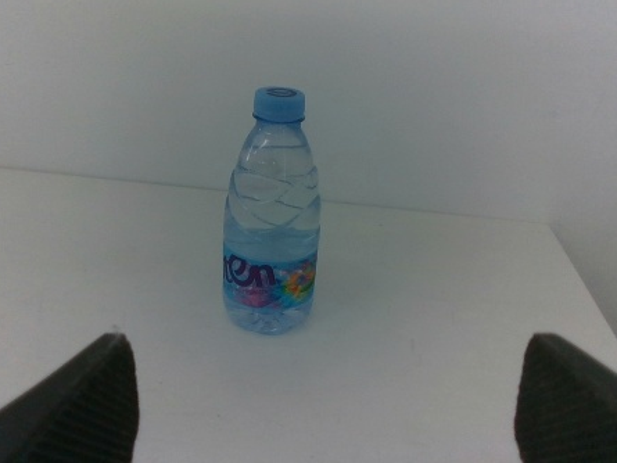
What is the lateral distance, with direction, from the gripper tips to the blue cap @ [277, 107], in cm? Return JSON. Count left as positive.
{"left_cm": 1.8}
What is the lateral distance, with direction, from the gripper tips to the bottle @ [272, 205], in cm? Return JSON. Count left as positive.
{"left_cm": 2.2}
What's the approach distance from the fingertips to the bottle @ [272, 205], in cm? Return JSON.
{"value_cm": 27.4}
